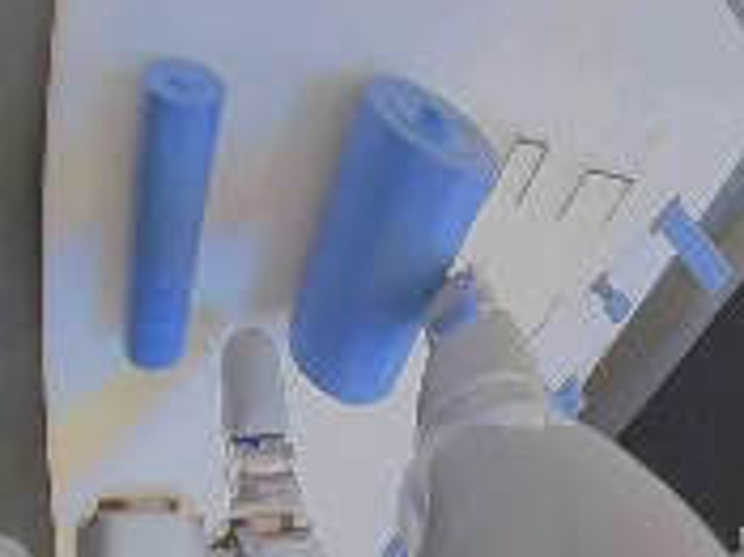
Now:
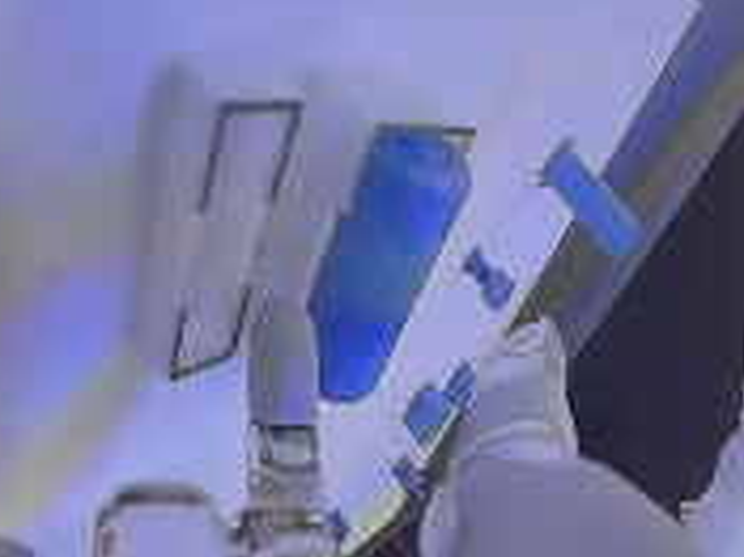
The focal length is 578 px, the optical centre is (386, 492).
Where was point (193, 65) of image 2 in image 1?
[496, 98]
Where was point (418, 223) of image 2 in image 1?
moved
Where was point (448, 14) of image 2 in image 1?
[624, 91]
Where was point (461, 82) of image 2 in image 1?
[621, 139]
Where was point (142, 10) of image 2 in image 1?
[484, 58]
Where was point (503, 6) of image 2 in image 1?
[655, 88]
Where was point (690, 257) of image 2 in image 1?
out of view
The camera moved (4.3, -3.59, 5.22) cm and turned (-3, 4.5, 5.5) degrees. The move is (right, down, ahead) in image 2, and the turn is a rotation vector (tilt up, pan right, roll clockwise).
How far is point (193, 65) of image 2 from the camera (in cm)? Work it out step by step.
Same point in image 1: (496, 98)
Lens distortion: too large to triangulate
Depth ≈ 8.6 cm
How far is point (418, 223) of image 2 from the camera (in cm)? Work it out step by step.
Same point in image 1: it moved, so can't triangulate
Depth ≈ 12.0 cm
